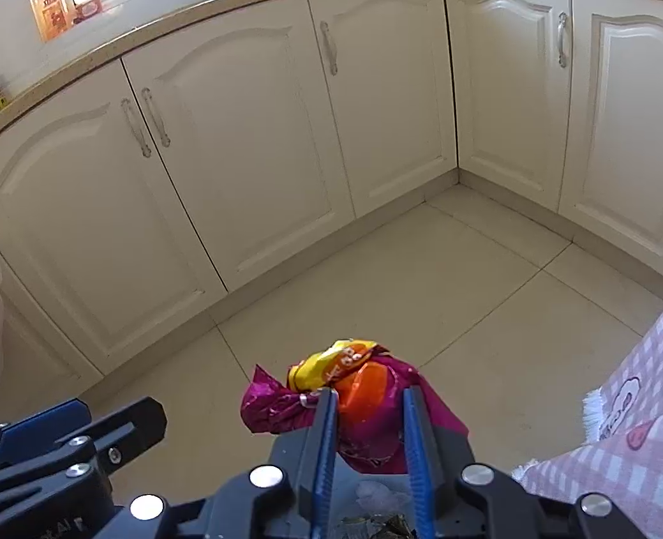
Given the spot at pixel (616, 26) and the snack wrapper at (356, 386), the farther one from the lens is the spot at pixel (616, 26).
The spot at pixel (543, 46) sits 75 cm from the camera.
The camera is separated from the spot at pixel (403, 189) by 121 cm.
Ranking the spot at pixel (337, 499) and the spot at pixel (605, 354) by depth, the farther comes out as the spot at pixel (605, 354).
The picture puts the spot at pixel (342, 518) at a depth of 57 cm.
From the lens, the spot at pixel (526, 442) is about 64 cm away.
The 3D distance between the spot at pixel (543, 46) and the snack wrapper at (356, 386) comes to 99 cm.
